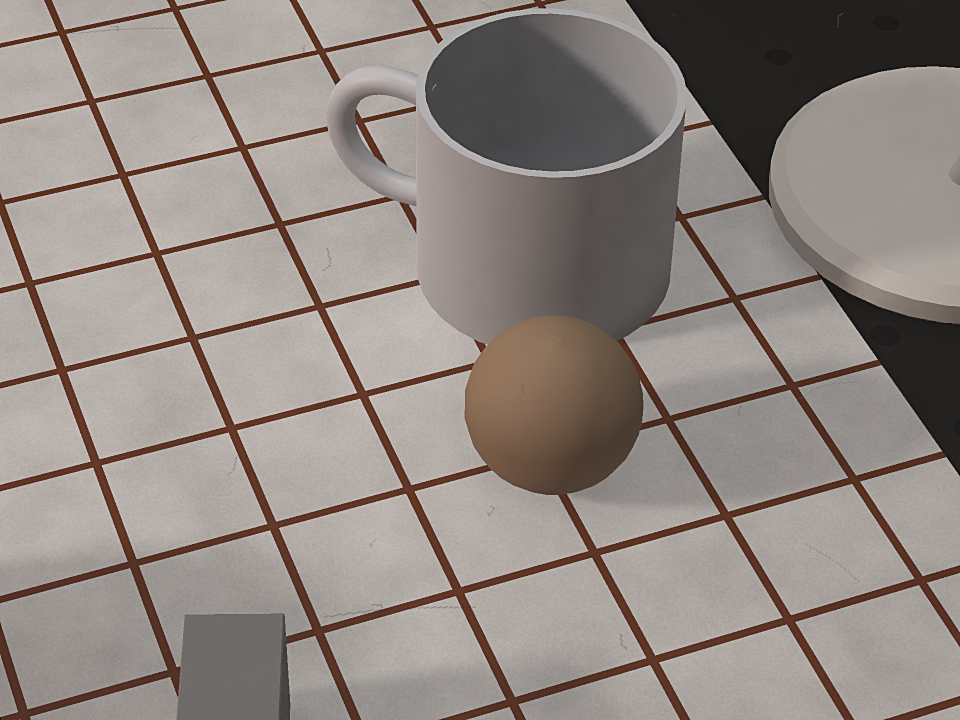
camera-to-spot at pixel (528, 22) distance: 85.2 cm
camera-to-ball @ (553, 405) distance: 75.8 cm
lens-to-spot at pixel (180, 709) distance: 68.1 cm
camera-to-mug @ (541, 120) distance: 88.3 cm
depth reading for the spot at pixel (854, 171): 88.7 cm
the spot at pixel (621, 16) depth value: 98.1 cm
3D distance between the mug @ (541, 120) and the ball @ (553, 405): 15.9 cm
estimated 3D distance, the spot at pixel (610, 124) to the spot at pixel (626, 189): 7.9 cm
